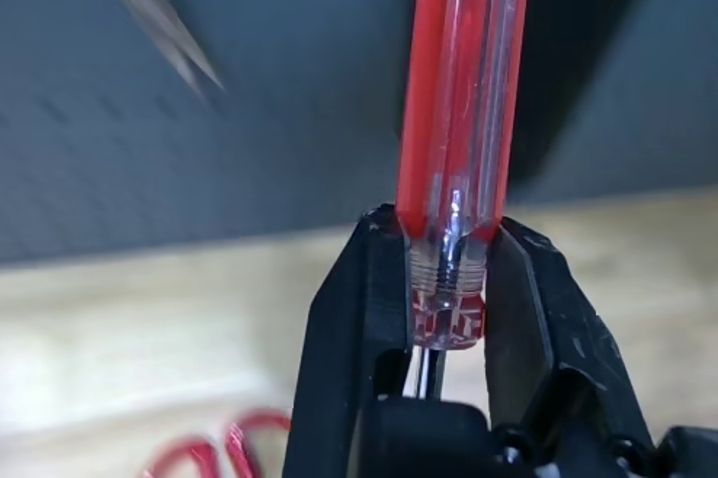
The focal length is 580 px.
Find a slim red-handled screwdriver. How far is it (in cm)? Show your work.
Position in the image: (461, 99)
Endpoints: (403, 128), (510, 139)
Span in pixels = √((510 - 403)² + (139 - 128)²) = 108 px
Physical span ≈ 2.3 cm
Distance = focal length × physical span / span in pixels = 580 × 2.3 / 108 = 12.4 cm
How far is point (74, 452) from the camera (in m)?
0.326
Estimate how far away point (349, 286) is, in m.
0.097
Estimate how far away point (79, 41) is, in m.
0.221
